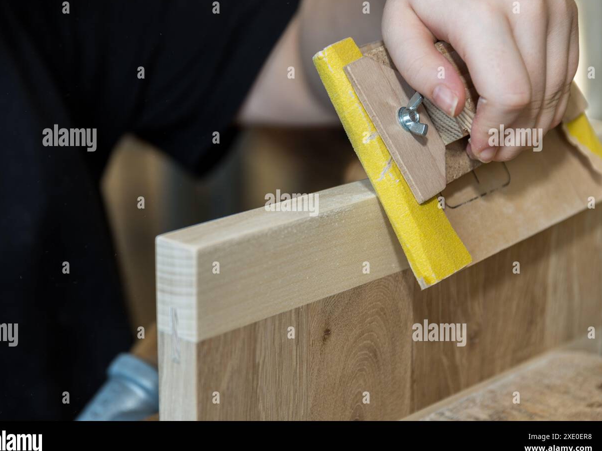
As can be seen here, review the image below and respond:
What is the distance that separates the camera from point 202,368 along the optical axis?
0.35 meters

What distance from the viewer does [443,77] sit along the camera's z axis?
0.39 m

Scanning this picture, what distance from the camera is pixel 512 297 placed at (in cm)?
54

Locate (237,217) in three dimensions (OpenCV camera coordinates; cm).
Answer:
(-4, 0, 38)

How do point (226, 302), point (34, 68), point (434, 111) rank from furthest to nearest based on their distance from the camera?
1. point (34, 68)
2. point (434, 111)
3. point (226, 302)

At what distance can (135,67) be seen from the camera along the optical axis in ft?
2.70

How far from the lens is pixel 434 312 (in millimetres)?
484

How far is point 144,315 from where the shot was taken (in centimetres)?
170

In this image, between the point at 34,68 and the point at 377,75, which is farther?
the point at 34,68

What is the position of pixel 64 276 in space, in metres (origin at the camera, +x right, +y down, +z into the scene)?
(-0.28, 0.06, 0.77)

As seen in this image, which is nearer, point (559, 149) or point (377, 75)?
point (377, 75)

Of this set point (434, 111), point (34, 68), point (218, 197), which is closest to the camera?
point (434, 111)

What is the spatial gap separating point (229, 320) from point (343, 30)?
418mm

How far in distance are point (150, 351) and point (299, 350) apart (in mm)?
257

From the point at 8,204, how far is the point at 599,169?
58 centimetres

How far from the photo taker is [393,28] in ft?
1.35

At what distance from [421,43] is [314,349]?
0.64ft

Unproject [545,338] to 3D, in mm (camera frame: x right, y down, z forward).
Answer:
(216, 99, 589)

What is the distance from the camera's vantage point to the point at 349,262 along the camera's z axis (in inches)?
16.1

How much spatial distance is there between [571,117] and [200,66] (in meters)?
0.48

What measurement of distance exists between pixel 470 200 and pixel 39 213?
0.48 meters

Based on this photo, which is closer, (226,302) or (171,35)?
(226,302)

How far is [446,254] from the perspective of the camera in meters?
0.41
